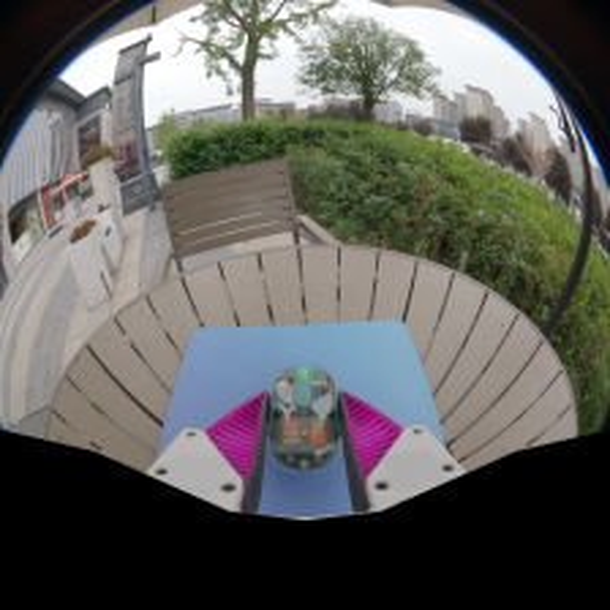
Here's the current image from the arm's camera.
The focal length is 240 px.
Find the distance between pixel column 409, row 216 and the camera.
61.7 in
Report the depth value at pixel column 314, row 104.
151.3 in
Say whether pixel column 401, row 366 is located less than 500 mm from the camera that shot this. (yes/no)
yes
